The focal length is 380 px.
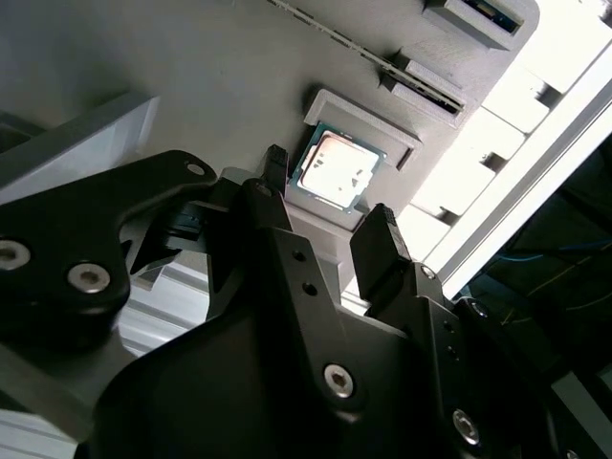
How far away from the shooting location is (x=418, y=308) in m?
0.102

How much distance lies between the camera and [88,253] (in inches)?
2.65

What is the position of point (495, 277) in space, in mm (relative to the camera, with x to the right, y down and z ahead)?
(640, 169, 1261)

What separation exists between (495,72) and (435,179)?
0.201 ft

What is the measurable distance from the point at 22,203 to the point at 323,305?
0.061 metres

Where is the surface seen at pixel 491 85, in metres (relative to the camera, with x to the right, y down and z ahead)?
(0.089, -0.068, 0.180)

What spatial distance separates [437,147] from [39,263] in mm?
180

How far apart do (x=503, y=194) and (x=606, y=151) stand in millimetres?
888

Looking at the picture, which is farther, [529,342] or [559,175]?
[529,342]

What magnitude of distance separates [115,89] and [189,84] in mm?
37

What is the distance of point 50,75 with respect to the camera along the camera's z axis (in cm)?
18.0

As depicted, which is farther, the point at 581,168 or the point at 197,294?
the point at 581,168

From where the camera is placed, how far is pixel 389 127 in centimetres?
18.2

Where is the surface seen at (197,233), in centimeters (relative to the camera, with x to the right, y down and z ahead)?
(-3.1, 0.2, 10.8)

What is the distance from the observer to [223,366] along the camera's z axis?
6.5 cm

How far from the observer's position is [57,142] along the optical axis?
0.121 m

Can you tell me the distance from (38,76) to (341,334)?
0.196 meters

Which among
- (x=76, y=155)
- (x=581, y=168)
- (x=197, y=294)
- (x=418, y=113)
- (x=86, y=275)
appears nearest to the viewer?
(x=86, y=275)

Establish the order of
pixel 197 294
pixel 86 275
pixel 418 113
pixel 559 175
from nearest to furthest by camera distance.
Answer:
pixel 86 275, pixel 418 113, pixel 559 175, pixel 197 294

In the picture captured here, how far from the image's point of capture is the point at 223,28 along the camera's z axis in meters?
0.169

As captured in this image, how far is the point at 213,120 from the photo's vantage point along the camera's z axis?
7.48 inches

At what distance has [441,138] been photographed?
19.2cm

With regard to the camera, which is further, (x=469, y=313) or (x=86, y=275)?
(x=469, y=313)
